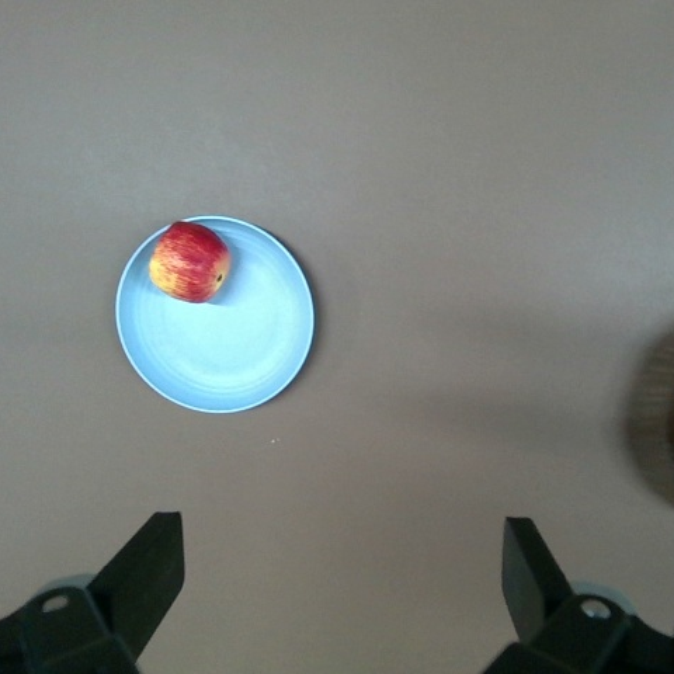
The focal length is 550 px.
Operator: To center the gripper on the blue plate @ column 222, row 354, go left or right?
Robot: left
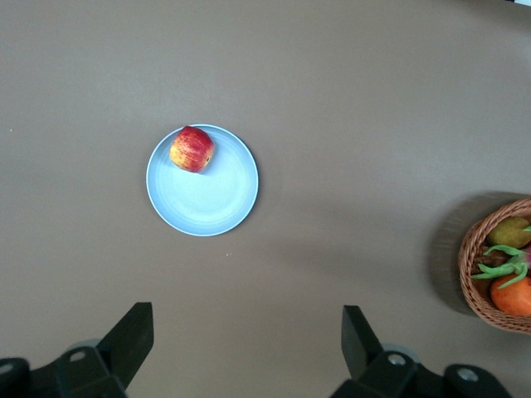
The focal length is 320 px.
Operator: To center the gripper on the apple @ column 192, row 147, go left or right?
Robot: left
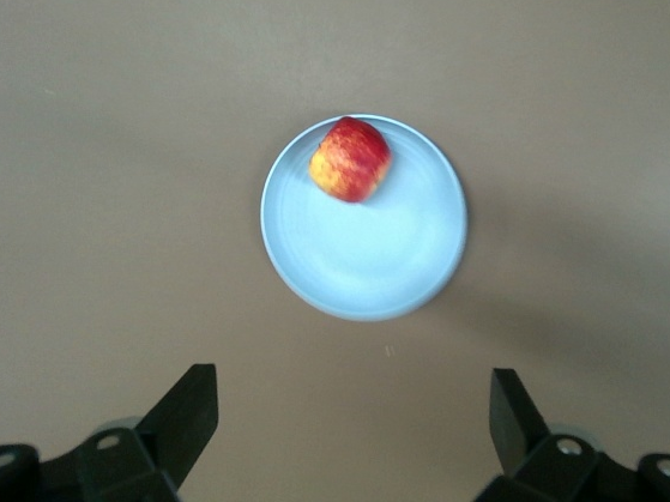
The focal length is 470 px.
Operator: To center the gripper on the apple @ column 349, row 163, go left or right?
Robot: left
